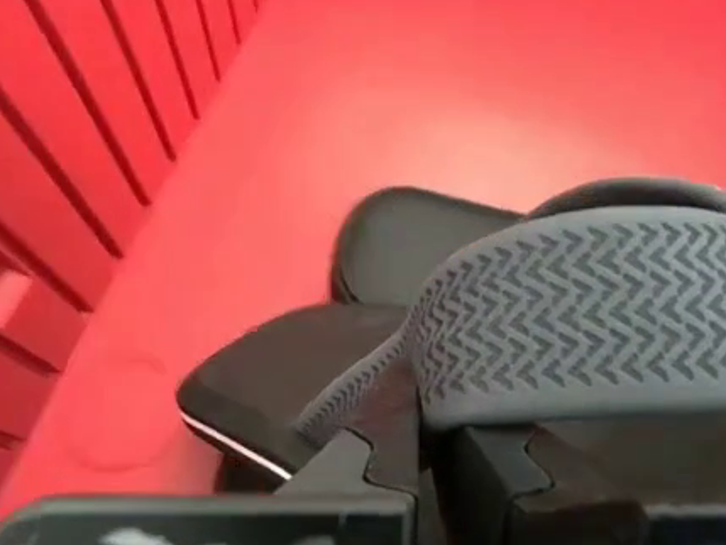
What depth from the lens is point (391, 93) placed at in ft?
1.111

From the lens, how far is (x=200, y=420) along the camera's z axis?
18.1 cm

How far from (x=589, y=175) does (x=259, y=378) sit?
234 millimetres

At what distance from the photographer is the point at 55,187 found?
0.229 meters

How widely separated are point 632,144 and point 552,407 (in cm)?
30.1

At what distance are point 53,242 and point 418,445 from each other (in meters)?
0.220

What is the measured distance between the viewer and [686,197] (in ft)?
0.318

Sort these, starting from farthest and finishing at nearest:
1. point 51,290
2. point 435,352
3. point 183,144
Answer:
point 183,144 > point 51,290 > point 435,352

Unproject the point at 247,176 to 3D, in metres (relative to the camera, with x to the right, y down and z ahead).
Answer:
(-0.064, -0.053, 0.308)

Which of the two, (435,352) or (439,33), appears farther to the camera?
(439,33)

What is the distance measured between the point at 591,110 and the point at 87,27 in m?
0.282

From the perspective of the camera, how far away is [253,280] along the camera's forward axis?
11.10 inches

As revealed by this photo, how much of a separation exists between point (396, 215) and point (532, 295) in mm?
192

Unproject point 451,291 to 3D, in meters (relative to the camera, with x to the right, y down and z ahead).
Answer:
(0.015, 0.003, 0.096)

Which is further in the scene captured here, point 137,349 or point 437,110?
point 437,110

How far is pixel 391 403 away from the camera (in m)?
0.083

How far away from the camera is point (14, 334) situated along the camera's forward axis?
22.6 centimetres

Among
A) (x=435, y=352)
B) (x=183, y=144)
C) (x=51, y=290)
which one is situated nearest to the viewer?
(x=435, y=352)

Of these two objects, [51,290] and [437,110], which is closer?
[51,290]

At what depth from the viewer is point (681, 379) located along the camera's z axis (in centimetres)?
8.0

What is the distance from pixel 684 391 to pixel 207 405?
14.7 centimetres

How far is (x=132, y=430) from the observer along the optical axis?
24.4cm

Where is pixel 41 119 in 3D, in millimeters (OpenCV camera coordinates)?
(-124, -59, 212)
